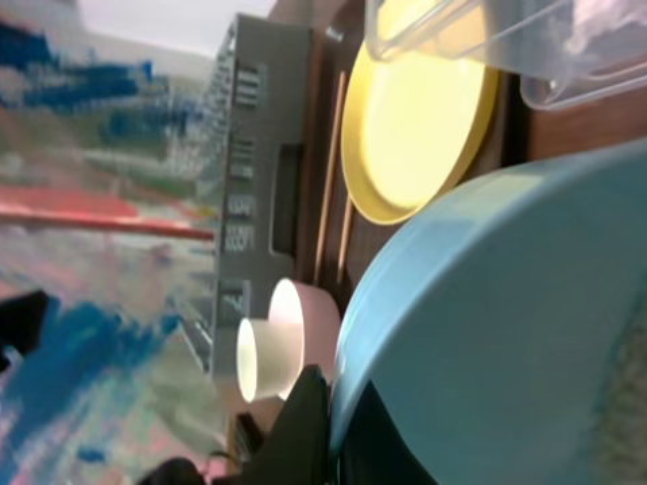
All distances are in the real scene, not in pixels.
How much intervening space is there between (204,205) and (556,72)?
37.91 inches

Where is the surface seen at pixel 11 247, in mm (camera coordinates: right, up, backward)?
(-668, -10, -932)

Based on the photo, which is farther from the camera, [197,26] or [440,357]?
[197,26]

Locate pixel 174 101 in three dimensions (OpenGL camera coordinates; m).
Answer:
(-0.354, 0.336, -1.039)

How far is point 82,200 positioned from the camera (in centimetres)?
97.8

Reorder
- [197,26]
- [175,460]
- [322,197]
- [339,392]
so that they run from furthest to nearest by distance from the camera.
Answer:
[197,26]
[175,460]
[322,197]
[339,392]

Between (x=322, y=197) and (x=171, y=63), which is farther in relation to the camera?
(x=171, y=63)

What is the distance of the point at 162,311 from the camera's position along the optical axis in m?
1.05

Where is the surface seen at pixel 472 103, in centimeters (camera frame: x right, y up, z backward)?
(9.2, 8.6, -26.7)

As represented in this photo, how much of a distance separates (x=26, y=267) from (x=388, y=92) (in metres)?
0.92

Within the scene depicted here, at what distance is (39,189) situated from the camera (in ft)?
3.11

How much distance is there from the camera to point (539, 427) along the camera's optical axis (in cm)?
11.7

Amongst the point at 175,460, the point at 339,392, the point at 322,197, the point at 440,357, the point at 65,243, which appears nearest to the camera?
the point at 339,392

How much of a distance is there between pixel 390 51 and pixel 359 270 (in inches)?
9.68

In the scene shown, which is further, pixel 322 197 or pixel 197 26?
pixel 197 26

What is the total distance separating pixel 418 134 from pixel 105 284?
2.969 ft

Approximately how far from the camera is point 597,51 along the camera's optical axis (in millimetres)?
178

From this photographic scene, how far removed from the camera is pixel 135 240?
1023mm

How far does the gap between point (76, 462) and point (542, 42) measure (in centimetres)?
120.3

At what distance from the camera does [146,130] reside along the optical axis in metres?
1.02

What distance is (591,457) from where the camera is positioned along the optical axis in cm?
11.9

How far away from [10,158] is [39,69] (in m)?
0.20

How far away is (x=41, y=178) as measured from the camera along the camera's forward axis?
947mm
